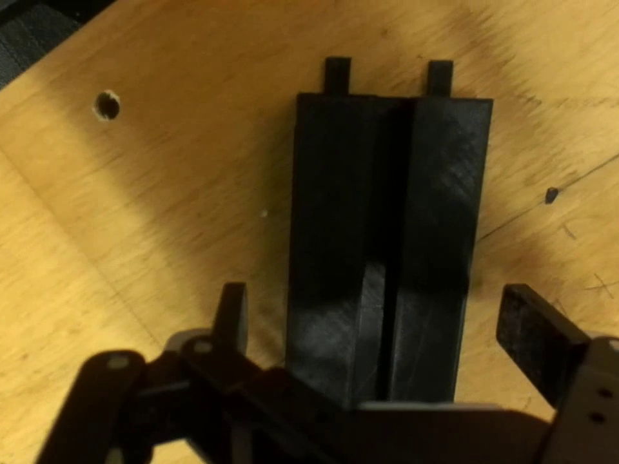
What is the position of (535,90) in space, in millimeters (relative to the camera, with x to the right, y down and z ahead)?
(79, -50, 172)

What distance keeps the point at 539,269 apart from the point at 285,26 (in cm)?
13.1

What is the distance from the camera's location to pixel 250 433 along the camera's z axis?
0.095 metres

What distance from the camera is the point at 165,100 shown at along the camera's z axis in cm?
16.6

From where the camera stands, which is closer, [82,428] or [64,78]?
[82,428]

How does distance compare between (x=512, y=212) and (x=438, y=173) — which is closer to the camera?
(x=438, y=173)

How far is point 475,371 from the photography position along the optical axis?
0.196 meters

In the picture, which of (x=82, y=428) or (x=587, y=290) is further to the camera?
(x=587, y=290)

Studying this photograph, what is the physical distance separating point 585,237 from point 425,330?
72 millimetres

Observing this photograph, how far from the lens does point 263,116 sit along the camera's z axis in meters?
0.169

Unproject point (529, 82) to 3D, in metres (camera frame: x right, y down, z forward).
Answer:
(0.077, -0.053, 0.171)

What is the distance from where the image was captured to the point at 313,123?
156 mm

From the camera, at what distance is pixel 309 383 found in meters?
0.176

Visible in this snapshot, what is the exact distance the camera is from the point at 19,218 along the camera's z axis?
17.3 centimetres

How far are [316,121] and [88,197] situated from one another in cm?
9.0

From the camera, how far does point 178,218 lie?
0.578 feet

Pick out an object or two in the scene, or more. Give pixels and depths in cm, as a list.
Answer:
- black bar [438, 244]: 16.5 cm

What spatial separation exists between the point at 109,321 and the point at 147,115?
0.083 m
